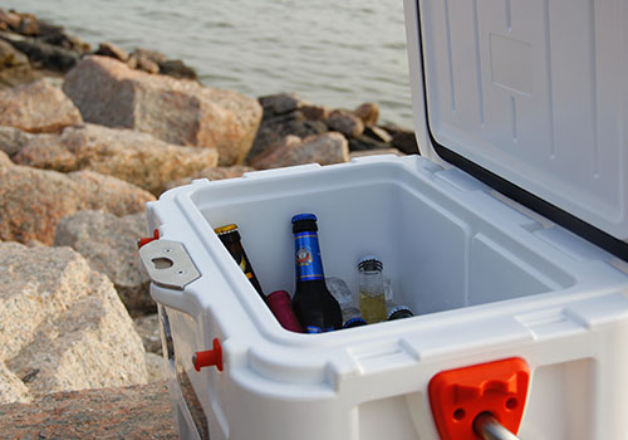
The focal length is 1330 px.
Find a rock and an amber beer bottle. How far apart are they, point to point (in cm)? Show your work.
Rock: pixel (117, 155), depth ≈ 424.7 cm
Amber beer bottle: pixel (312, 280), depth ≈ 189.4 cm
Difference in the image plane ≈ 68.9 cm
Depth difference = 424.7 − 189.4 = 235.3 cm
Total distance = √(difference in the image plane² + depth difference²) = √(68.9² + 235.3²) = 245.2 cm
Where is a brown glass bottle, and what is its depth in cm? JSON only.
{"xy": [239, 253], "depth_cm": 186.9}
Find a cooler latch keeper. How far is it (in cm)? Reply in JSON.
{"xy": [168, 264], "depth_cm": 162.8}
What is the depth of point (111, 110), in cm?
528.1
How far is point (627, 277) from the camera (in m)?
1.521
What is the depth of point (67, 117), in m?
4.832
